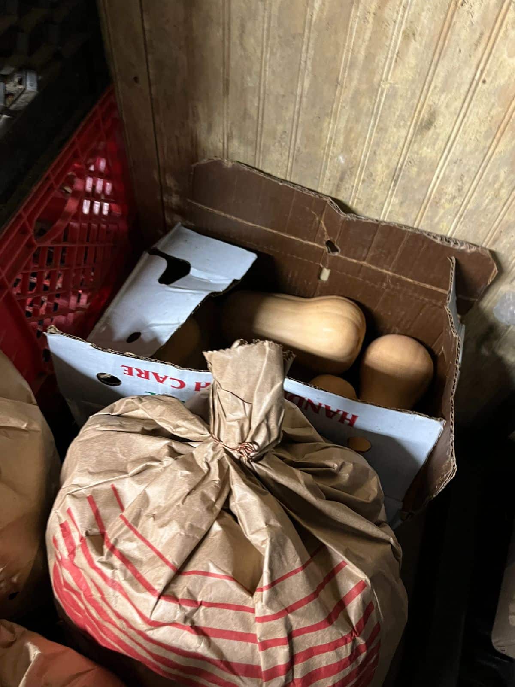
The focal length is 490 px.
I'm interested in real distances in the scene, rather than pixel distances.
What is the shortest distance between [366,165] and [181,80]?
34 centimetres

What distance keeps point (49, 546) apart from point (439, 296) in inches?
30.4

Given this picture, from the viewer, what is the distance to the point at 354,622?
570 millimetres

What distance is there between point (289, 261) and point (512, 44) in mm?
527

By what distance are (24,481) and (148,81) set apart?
2.22ft

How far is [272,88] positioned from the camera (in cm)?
78

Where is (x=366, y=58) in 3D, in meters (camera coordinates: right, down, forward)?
(0.15, -0.40, 0.69)

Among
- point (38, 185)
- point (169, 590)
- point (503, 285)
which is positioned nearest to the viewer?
point (169, 590)

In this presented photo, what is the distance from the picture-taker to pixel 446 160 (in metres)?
0.76

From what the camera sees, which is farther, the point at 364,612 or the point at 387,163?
the point at 387,163

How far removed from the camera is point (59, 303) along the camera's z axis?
2.86 feet

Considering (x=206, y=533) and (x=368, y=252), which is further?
(x=368, y=252)

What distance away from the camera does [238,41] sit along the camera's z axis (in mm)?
738

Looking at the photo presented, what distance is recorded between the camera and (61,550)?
61 cm

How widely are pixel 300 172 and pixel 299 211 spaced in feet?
0.25

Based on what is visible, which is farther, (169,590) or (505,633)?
(505,633)

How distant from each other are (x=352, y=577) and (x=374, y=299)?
577mm

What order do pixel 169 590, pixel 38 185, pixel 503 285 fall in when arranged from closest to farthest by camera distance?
1. pixel 169 590
2. pixel 38 185
3. pixel 503 285

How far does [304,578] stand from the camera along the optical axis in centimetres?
56

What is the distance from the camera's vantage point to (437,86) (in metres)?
0.68

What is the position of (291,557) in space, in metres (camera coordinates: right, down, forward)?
(0.04, 0.25, 0.57)

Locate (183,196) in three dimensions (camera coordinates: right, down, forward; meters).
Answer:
(-0.15, -0.31, 1.03)

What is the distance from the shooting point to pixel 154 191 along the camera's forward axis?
41.2 inches
